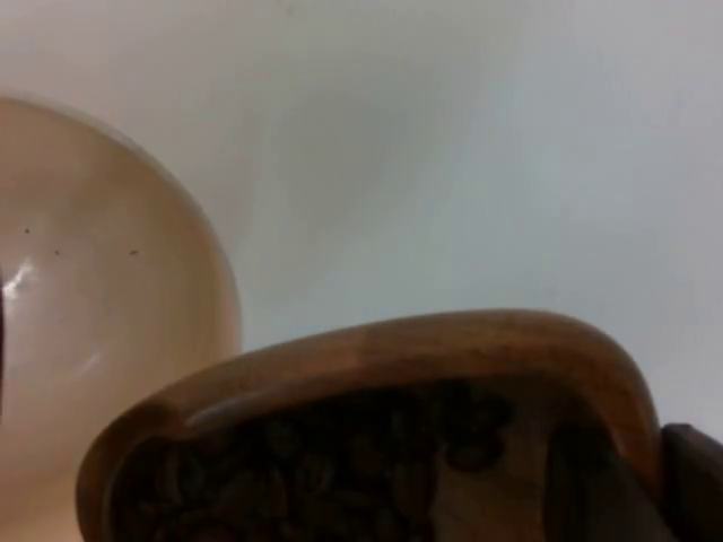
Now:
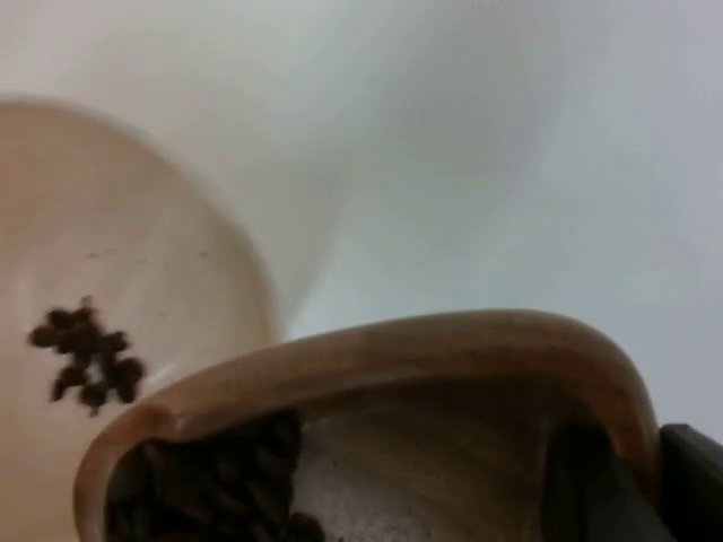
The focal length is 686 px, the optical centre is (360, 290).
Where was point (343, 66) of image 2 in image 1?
[286, 105]
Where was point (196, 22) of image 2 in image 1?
[151, 33]
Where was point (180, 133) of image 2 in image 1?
[120, 136]
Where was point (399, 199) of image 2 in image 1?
[319, 232]
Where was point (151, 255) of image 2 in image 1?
[75, 251]
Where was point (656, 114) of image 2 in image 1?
[525, 196]
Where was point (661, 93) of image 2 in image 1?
[530, 180]
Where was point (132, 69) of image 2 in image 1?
[78, 64]
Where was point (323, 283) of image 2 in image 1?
[242, 299]
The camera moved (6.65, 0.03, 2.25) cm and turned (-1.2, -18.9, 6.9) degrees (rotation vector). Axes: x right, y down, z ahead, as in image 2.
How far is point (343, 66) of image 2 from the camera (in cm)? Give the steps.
Same point in image 1: (286, 105)
Lens distortion: small
With the camera's turn undone = (286, 105) rotated by (1.2, 18.9, -6.9) degrees = (491, 83)
Shift in x = 491 - 343 = 148 px
Pixels from centre = 491 - 360 = 131 px
Depth = (focal length * move right - pixels from centre * move ahead) / shift = (686 * 6.65 - 131 * 2.25) / 148 = (4561.9 - 294.75) / 148 = 4267.15 / 148 = 28.8 cm
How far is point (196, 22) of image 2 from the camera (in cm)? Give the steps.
Same point in image 1: (151, 33)
Lens distortion: small
With the camera's turn undone = (151, 33) rotated by (1.2, 18.9, -6.9) degrees = (354, 42)
Shift in x = 354 - 196 = 158 px
Pixels from centre = 354 - 360 = -6 px
Depth = (focal length * move right - pixels from centre * move ahead) / shift = (686 * 6.65 - (-6) * 2.25) / 158 = (4561.9 - (-13.5)) / 158 = 4575.4 / 158 = 29.0 cm
